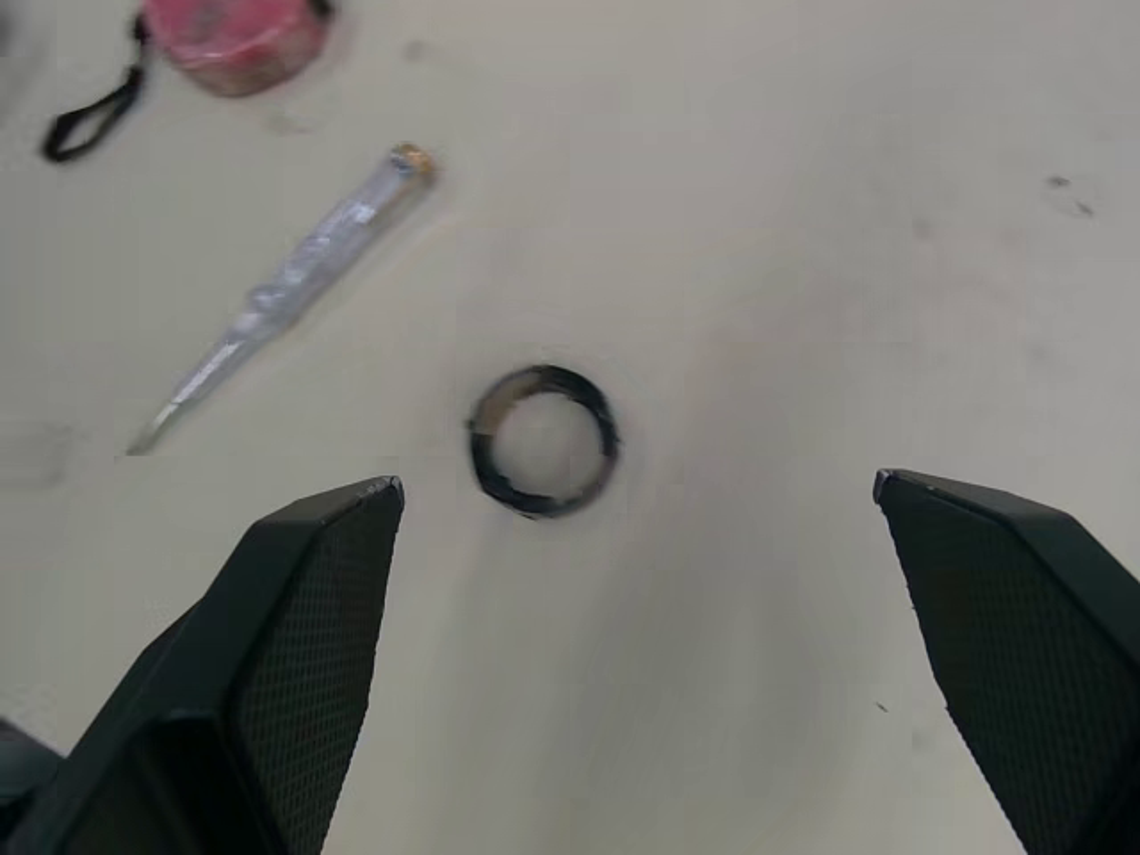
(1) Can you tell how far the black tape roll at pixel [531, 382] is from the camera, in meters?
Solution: ~0.21 m
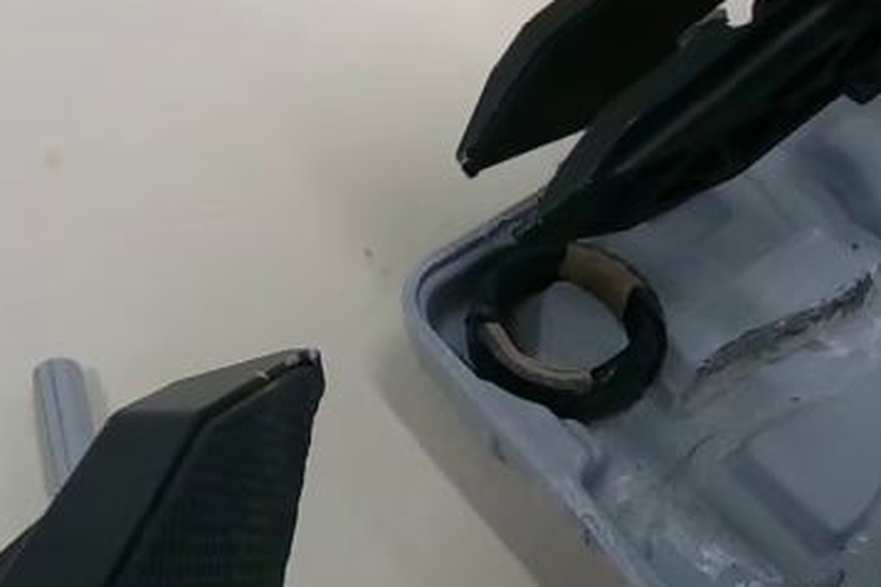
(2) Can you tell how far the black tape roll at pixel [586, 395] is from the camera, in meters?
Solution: ~0.20 m
